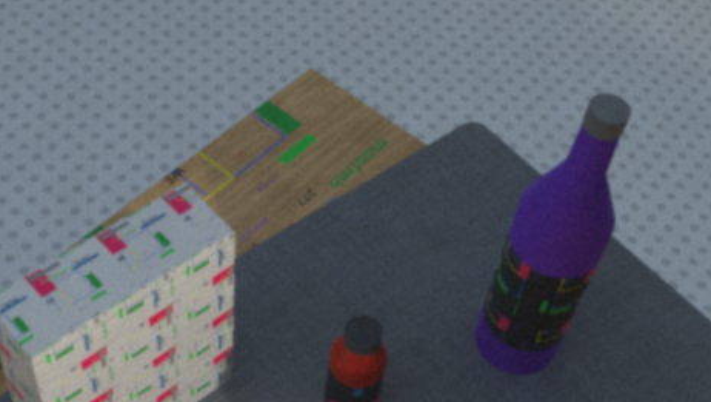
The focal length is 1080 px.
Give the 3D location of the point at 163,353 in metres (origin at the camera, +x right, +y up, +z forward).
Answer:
(-0.147, -0.116, 0.821)

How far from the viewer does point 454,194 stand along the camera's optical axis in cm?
110.0

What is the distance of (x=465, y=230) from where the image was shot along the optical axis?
1072 millimetres

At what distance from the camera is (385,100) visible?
225.3cm

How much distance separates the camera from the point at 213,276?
79.9cm

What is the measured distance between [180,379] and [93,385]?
0.107 meters

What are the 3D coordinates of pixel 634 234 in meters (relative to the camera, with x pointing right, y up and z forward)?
(0.535, -0.065, 2.090)

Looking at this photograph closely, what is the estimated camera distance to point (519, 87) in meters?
2.320

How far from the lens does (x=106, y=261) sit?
75.1cm

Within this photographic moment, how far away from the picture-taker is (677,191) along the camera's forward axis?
2173 mm

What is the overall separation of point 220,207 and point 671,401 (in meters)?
0.459

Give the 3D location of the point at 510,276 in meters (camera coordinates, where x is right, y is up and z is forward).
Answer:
(0.126, -0.062, 0.888)

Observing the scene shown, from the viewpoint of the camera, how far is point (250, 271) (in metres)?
1.013

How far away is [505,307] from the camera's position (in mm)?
913
